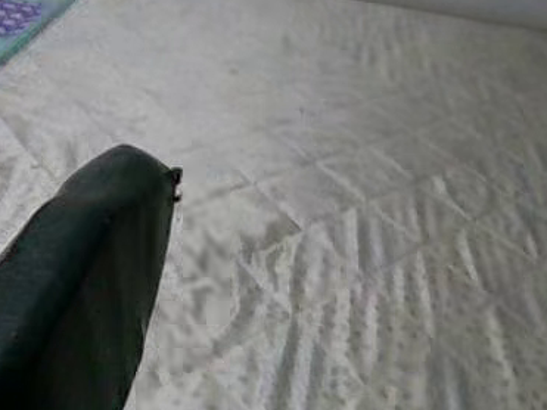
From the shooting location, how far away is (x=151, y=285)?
93mm

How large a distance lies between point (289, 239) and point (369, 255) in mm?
87

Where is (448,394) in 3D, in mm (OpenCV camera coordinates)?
(151, 161, 518)

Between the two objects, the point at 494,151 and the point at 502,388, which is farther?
the point at 494,151

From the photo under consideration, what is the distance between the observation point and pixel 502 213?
728 mm

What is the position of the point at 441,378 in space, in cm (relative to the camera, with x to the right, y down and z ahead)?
(14.8, 15.1, 53.1)

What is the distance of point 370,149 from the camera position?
0.80 metres

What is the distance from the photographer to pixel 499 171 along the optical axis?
2.617 feet

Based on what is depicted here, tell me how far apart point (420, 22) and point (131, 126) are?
0.68m

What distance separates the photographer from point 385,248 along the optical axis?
0.65 meters

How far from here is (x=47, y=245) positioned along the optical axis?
0.07m

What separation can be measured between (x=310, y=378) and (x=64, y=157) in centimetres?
39.9

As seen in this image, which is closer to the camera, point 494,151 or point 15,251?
point 15,251

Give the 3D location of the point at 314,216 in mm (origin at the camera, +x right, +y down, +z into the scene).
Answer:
(48, 12, 682)

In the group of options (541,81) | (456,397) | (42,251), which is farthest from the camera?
(541,81)

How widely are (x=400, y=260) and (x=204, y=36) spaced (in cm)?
56.9

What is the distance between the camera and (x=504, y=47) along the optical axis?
1135mm

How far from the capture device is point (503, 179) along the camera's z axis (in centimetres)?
78.6

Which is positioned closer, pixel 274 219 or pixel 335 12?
pixel 274 219

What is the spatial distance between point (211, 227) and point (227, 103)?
0.26m

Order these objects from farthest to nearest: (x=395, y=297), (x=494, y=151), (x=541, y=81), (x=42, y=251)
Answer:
(x=541, y=81) > (x=494, y=151) > (x=395, y=297) > (x=42, y=251)

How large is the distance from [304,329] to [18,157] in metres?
0.40

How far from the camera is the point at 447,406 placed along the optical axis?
0.51 m
